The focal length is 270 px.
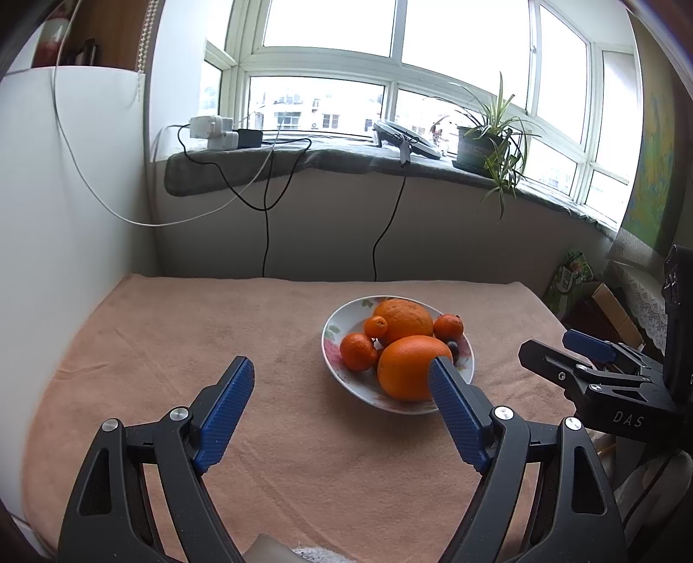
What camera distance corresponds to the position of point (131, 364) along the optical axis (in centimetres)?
24.3

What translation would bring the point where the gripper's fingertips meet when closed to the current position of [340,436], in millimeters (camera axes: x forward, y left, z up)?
(90, 0, -103)

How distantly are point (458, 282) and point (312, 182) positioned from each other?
0.34 meters

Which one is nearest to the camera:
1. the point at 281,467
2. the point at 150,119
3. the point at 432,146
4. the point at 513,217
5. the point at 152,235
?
the point at 281,467

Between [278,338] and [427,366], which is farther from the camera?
[278,338]

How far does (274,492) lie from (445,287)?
0.41m

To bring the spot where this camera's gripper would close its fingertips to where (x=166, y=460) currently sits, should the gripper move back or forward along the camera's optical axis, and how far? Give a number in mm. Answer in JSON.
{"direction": "back", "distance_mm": 83}

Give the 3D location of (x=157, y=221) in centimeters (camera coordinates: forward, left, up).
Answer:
(47.0, 40.3, 14.7)

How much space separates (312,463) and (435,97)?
1.44 meters

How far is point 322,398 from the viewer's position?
257mm

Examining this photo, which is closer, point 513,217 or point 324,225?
point 324,225

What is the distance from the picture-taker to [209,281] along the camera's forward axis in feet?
1.31

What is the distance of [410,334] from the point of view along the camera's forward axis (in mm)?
275

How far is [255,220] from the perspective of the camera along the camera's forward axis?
495 millimetres

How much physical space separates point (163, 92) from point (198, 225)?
0.33m

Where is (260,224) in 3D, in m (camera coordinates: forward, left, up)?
(0.500, 0.159, 0.126)

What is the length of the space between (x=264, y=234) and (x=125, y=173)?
0.32 metres

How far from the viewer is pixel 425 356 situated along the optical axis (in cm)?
22.4

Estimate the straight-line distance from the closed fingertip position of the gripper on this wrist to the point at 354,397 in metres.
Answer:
0.15

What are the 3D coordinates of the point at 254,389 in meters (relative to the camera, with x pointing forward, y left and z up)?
(0.256, 0.091, -0.106)

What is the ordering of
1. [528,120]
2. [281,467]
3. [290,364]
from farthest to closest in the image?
[528,120] → [290,364] → [281,467]

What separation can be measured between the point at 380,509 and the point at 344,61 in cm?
137.5

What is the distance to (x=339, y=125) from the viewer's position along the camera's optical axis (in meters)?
1.12

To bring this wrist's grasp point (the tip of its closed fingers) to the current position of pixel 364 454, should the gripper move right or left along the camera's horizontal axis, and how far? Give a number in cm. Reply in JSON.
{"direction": "right", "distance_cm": 2.1}

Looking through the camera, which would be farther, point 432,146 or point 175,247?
point 432,146

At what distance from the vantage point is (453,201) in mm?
532

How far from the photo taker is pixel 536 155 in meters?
1.23
